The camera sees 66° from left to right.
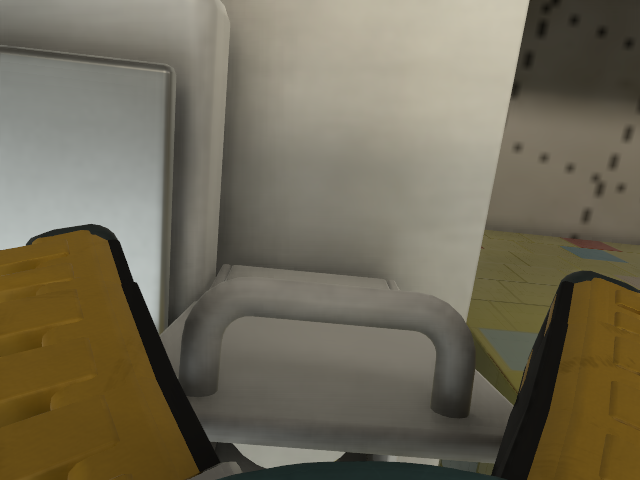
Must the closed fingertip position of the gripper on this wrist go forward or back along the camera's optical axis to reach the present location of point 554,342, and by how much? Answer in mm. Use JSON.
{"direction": "back", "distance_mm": 25}

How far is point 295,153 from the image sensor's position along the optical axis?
0.310m

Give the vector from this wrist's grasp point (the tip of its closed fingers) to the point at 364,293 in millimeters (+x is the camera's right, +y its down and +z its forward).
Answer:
(7, -4, 5)

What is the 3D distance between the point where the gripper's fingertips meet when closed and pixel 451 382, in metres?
0.035

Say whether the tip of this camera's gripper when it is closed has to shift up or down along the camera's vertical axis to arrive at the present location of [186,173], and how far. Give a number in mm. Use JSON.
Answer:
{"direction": "up", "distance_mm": 49}

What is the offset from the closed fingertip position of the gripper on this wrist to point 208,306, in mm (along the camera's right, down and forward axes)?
(-31, -1, 2)

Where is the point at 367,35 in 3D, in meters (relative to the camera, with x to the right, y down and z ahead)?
(0.028, -0.121, 0.294)

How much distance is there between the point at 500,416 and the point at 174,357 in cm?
9.2

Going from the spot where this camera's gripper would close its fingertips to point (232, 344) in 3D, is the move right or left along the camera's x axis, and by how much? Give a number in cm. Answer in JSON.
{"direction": "left", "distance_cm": 3.3}

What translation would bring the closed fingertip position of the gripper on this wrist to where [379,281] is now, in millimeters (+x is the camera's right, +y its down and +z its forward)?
(33, 9, 192)

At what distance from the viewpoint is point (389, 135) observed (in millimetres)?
309

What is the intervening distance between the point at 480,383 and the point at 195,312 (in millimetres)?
89

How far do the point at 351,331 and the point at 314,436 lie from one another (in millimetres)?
87

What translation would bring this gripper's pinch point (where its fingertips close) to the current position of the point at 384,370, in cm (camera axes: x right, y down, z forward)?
(1.6, 2.4, 3.8)

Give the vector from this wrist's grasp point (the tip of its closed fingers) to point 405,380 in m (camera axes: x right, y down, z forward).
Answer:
(0.021, 0.025, 0.031)

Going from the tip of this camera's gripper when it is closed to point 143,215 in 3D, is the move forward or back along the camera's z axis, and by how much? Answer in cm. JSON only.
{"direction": "forward", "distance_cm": 9.8}

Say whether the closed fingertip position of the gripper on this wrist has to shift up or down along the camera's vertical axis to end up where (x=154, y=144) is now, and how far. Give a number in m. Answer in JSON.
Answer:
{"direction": "up", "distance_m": 0.057}

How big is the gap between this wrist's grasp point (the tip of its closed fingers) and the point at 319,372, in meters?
0.038

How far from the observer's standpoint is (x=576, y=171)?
1.206 m

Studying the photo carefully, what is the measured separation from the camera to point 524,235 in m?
1.216
